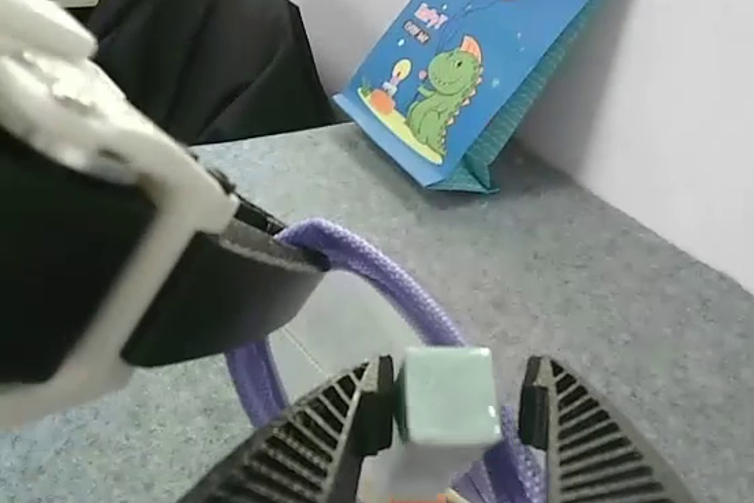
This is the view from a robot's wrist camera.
What's the grasp width for the pale green eraser?
1.9 cm
Measure the pale green eraser at <447, 403> to the blue gift bag at <454, 74>, straight line.
A. 45.6 cm
B. 276.1 cm
C. 151.5 cm
D. 83.1 cm
A
At what distance from the camera does the pale green eraser appear?
A. 11.7 cm
B. 6.8 cm
A
